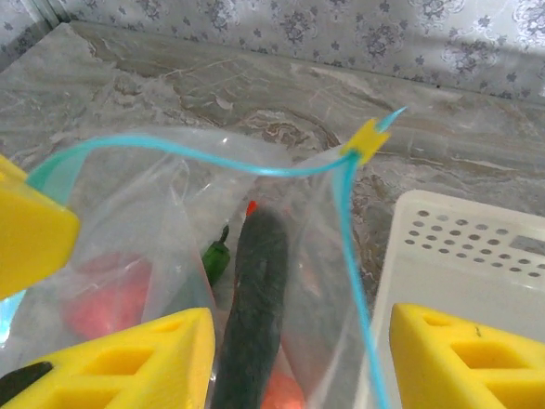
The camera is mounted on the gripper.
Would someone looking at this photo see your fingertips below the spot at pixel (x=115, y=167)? Yes.
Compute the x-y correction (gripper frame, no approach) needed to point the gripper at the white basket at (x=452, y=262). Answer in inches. You'd move 5.5 inches to the right and 5.1 inches down.
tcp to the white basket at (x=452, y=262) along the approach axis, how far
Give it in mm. 196 millimeters forward.
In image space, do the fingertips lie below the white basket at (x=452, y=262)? Yes.
